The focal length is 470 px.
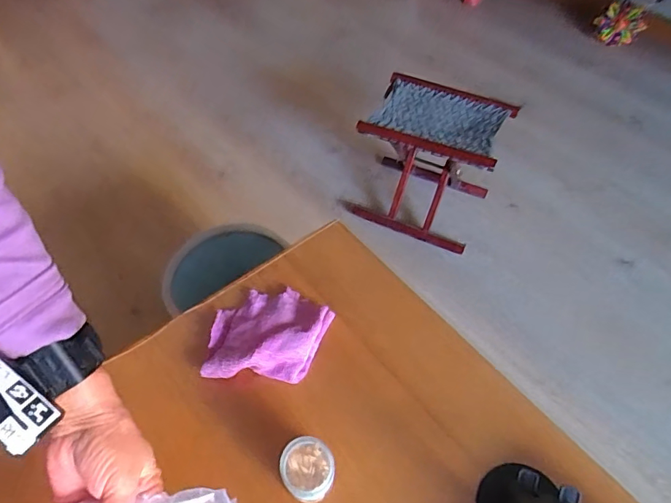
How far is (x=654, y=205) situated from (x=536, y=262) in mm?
401

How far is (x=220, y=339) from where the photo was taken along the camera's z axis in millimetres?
579

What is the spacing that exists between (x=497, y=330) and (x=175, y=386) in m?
0.79

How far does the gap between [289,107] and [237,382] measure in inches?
46.14

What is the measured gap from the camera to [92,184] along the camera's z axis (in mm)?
1467

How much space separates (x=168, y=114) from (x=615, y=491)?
1.61 meters

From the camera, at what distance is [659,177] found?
4.429 feet

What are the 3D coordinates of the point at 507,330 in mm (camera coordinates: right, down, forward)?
(402, 186, 1096)

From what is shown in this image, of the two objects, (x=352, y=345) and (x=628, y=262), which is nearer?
(x=352, y=345)

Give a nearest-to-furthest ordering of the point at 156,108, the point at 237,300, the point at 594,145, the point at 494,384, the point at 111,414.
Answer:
the point at 111,414 < the point at 494,384 < the point at 237,300 < the point at 594,145 < the point at 156,108

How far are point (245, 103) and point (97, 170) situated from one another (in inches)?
20.86

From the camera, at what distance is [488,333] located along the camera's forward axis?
3.546ft

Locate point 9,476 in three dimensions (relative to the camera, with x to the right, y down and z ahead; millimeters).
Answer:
(-371, 256, 534)

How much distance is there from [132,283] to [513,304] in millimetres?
983

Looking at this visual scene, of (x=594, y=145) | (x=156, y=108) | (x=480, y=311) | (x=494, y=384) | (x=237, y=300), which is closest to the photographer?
(x=494, y=384)

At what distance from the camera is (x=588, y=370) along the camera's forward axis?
1.04 m

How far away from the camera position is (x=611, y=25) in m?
1.71

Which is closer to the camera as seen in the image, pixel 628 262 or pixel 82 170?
pixel 628 262

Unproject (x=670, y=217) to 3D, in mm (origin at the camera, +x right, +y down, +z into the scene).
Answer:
(927, -94, 1297)

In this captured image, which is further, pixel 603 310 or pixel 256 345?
pixel 603 310

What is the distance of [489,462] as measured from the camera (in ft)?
1.64

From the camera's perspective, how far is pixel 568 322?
112.4cm

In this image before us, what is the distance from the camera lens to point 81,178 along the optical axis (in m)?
1.49
